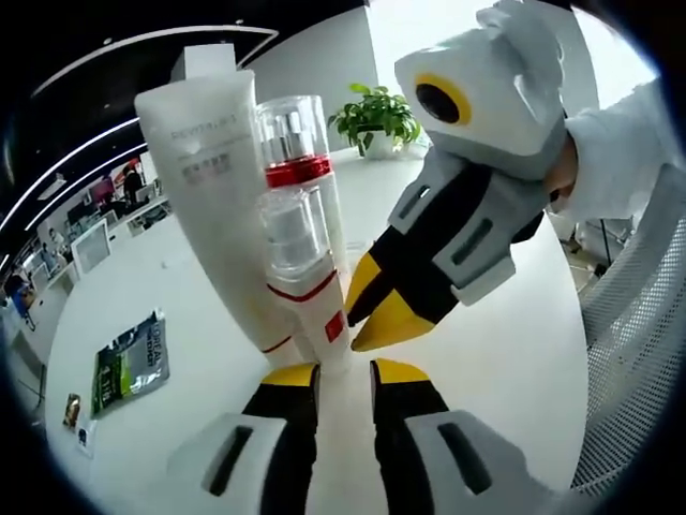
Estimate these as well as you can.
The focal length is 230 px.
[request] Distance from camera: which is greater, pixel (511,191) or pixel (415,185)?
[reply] pixel (415,185)
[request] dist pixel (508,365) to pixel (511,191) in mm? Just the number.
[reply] 119
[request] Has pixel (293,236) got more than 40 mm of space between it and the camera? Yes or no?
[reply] Yes.
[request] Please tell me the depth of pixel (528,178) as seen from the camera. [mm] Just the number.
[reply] 69
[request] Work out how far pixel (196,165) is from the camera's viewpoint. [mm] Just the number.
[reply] 72
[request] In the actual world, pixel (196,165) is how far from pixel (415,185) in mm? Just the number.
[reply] 121
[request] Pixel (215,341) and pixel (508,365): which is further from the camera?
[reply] pixel (215,341)
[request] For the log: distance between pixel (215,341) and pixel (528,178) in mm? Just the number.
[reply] 250
